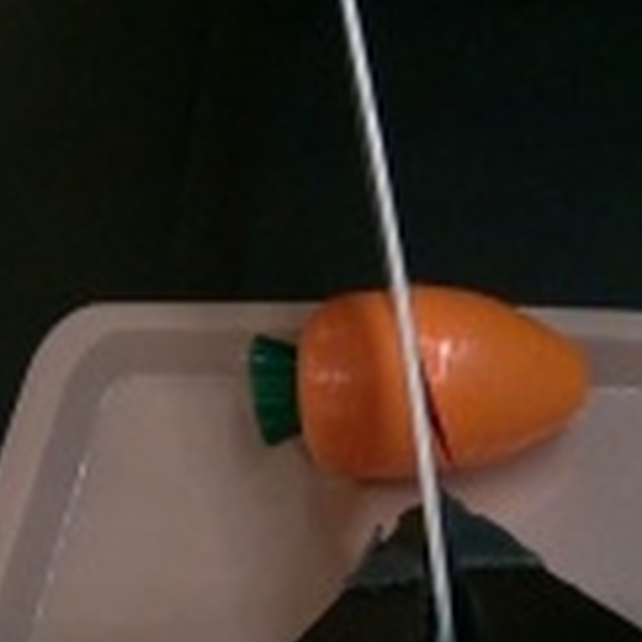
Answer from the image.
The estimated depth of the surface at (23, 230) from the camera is 29.9cm.
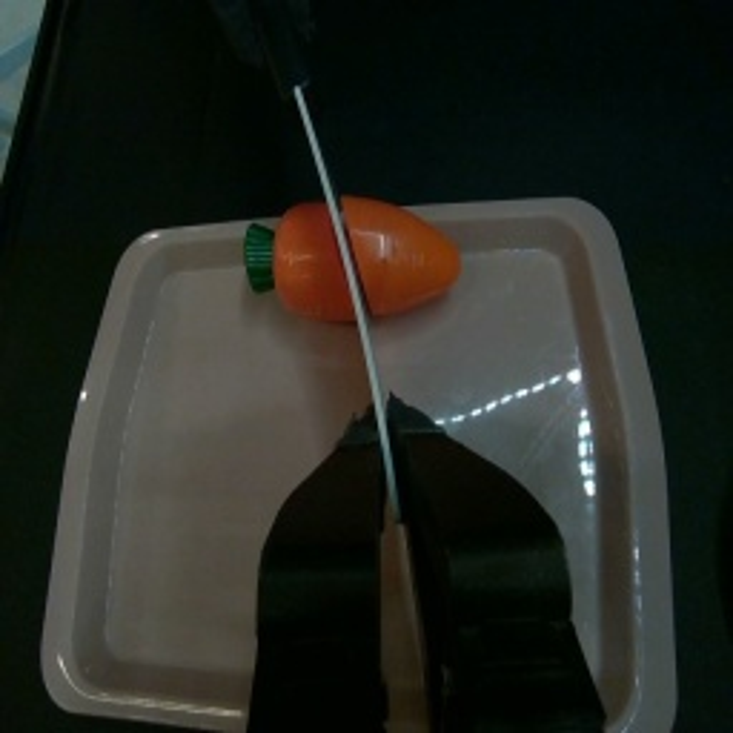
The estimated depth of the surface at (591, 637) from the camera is 14.2cm.
